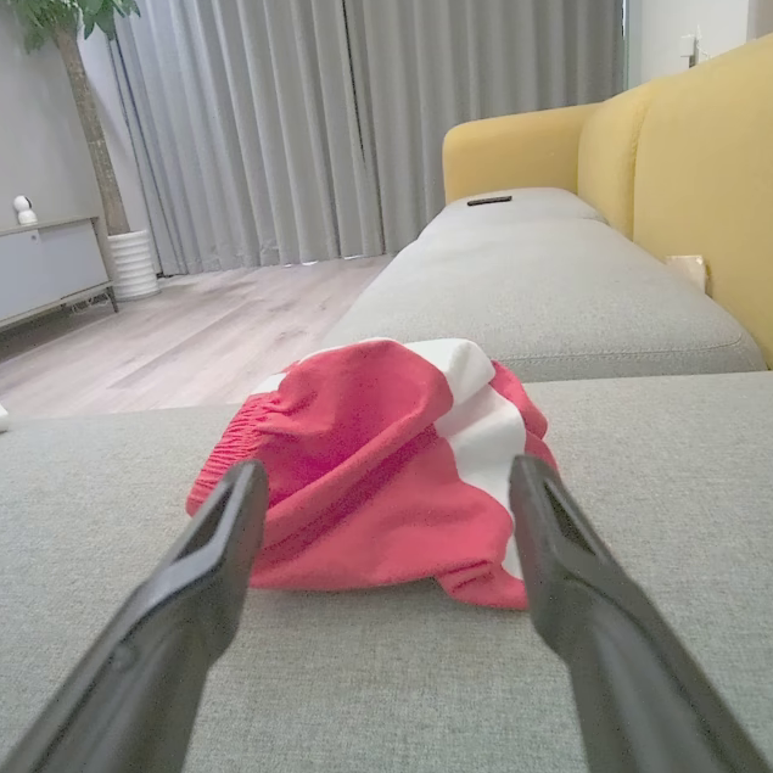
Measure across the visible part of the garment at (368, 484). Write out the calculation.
Actual span ≈ 10.4 cm
Endpoints: (360, 587), (381, 339)
Span in the image = √((381 − 360)² + (587 − 339)²) = 249 px
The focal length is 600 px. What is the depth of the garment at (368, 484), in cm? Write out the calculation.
Distance = focal length × actual span / span in the image = 600 × 10.4 / 249 = 25.1 cm
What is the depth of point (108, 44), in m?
3.647
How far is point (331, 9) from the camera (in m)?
3.413
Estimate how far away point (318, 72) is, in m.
3.568
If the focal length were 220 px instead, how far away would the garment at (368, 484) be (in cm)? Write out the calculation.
Distance = focal length × actual span / span in the image = 220 × 10.4 / 249 = 9.2 cm
